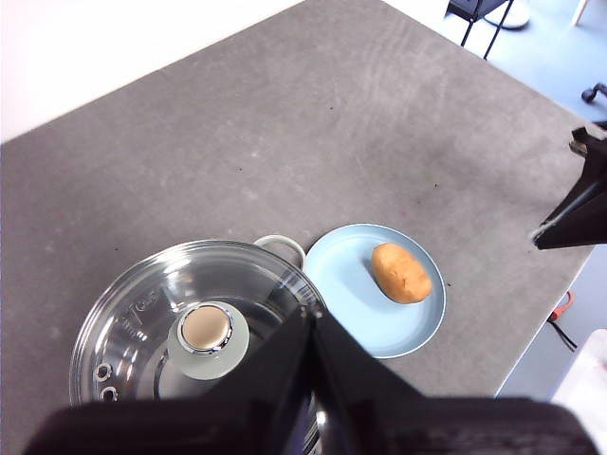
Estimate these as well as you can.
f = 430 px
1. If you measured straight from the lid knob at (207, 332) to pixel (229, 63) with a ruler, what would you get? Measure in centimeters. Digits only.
65.8
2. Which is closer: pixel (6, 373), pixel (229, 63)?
pixel (6, 373)
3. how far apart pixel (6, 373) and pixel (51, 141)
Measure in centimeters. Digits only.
37.8
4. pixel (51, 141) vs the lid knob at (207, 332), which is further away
pixel (51, 141)
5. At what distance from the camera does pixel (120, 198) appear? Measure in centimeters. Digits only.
66.1
